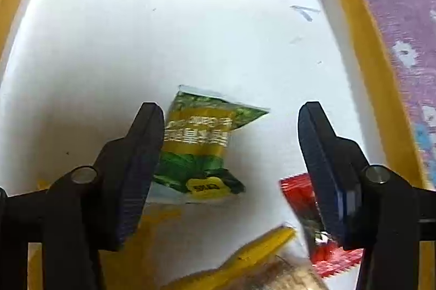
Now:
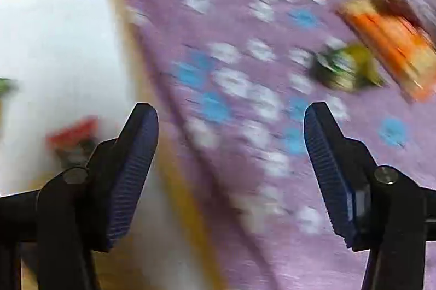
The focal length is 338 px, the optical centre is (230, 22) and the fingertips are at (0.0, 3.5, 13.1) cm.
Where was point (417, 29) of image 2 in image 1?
out of view
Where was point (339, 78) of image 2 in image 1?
out of view
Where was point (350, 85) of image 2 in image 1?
out of view
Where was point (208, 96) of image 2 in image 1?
[432, 159]
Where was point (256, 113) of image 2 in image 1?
out of view
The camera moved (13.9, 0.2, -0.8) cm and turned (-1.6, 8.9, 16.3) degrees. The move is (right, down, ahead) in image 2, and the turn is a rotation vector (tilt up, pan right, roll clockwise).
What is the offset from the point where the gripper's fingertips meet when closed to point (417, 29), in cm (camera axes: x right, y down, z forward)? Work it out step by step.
In image 1: out of view, so can't triangulate
Estimated depth ≈ 30.1 cm
Right of the camera ≈ 18.7 cm
Down from the camera ≈ 0.7 cm
From the fingertips = (right, down, depth) − fingertips = (18.7, 0.7, 30.1) − (0.0, 3.5, 13.1) = (18.7, -2.8, 17.0) cm
Between the fingers? no
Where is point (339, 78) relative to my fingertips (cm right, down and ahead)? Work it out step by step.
In image 1: out of view, so can't triangulate
Estimated depth ≈ 24.3 cm
Right of the camera ≈ 8.3 cm
Down from the camera ≈ 4.2 cm
From the fingertips = (right, down, depth) − fingertips = (8.3, 4.2, 24.3) − (0.0, 3.5, 13.1) = (8.3, 0.7, 11.2) cm
Between the fingers? no
